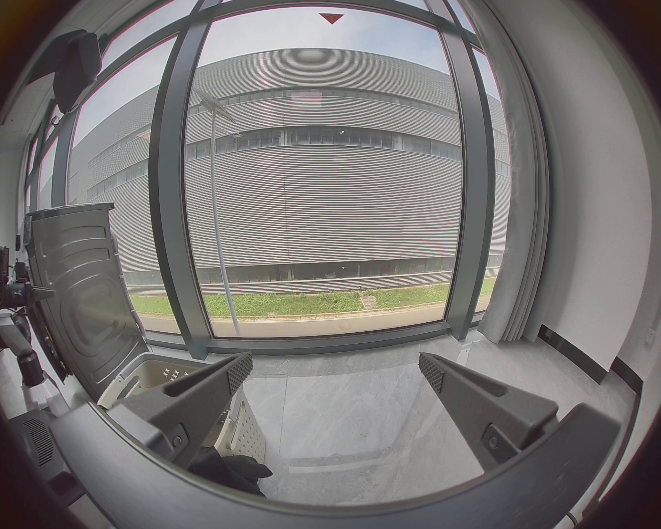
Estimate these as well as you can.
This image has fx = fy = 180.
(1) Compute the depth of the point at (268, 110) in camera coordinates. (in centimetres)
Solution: 59.7 cm.
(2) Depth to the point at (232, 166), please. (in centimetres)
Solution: 65.6 cm.
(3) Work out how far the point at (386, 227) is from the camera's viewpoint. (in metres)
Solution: 0.812 m.
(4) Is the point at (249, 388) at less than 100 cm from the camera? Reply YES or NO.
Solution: YES.
